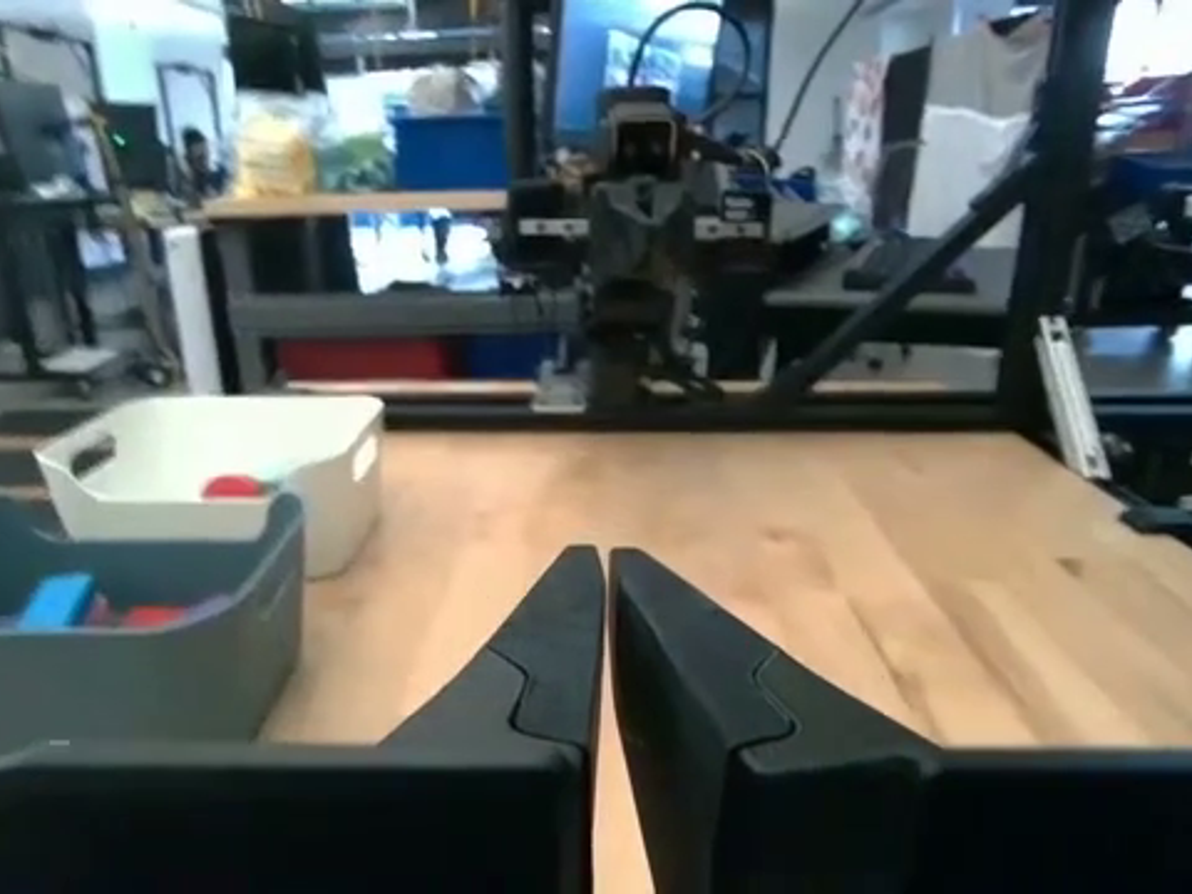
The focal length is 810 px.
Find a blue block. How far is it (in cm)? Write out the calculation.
Position in the image: (60, 599)
Endpoints: (28, 602), (90, 602)
Span in pixels = 90 - 28 = 62 px
Physical span ≈ 2.8 cm
Distance = focal length * physical span / span in pixels = 810 * 2.8 / 62 = 36.6 cm
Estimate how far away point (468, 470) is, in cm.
67.6
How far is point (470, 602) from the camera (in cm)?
47.3
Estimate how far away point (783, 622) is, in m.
0.442
